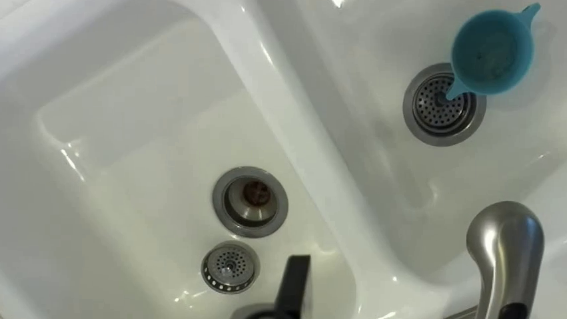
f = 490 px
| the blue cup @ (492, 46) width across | 96 millimetres. |
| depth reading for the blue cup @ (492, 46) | 613 millimetres. |
